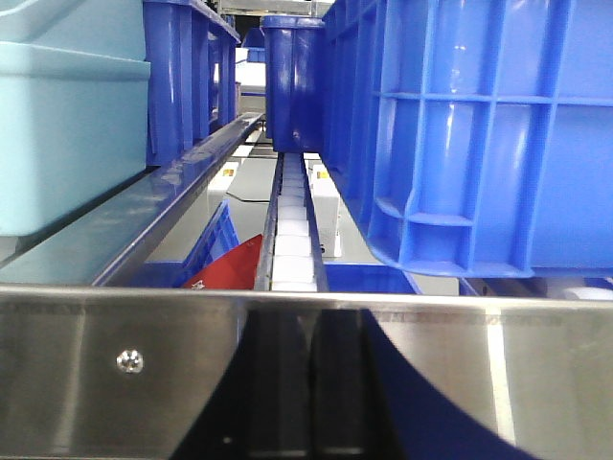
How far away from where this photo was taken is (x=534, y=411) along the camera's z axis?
0.577 feet

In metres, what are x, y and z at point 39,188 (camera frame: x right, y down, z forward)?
(-0.145, -0.015, 0.261)

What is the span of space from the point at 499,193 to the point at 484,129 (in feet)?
0.108

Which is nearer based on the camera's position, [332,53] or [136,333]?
[136,333]

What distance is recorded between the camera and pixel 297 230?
0.351 metres

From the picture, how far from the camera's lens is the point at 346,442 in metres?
0.071

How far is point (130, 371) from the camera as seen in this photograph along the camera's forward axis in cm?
15.9

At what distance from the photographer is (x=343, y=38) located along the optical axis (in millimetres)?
431

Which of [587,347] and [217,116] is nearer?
[587,347]

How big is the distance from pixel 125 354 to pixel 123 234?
117 millimetres

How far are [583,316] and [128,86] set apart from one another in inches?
14.38

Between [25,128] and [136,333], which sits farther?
[25,128]

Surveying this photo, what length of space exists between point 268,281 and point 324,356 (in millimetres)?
165

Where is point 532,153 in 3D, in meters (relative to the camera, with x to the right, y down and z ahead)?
(0.104, -0.028, 0.220)

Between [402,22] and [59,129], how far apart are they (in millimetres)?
201

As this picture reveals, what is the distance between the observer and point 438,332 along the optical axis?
0.181 meters

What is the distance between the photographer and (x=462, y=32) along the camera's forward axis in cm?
20.8

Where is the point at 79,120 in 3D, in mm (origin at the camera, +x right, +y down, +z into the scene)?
(-144, -61, 305)

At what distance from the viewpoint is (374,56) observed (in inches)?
10.67

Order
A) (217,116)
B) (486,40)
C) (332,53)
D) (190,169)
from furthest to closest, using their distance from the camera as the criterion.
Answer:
(217,116) → (332,53) → (190,169) → (486,40)

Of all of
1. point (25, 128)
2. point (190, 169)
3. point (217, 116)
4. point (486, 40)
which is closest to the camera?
point (486, 40)

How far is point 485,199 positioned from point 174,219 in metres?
0.209

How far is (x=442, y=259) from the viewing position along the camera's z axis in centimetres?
23.8
